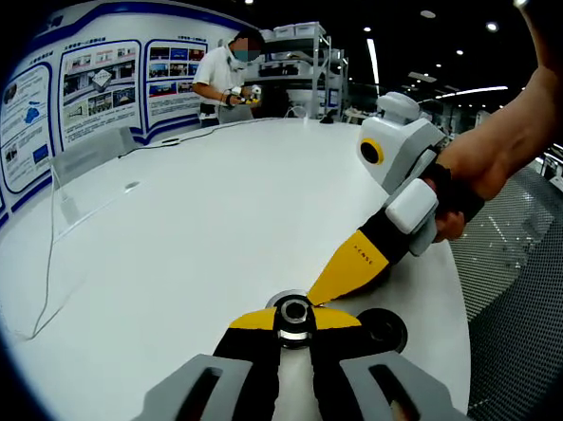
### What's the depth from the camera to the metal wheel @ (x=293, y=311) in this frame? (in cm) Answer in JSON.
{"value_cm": 12}

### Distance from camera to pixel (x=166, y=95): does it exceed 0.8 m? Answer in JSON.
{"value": true}

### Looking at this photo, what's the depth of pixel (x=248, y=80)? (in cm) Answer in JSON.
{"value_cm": 217}

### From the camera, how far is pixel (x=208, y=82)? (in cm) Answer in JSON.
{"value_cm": 113}

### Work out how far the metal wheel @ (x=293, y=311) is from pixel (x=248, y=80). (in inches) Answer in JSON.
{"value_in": 107}

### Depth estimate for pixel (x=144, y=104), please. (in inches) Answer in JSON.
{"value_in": 61}

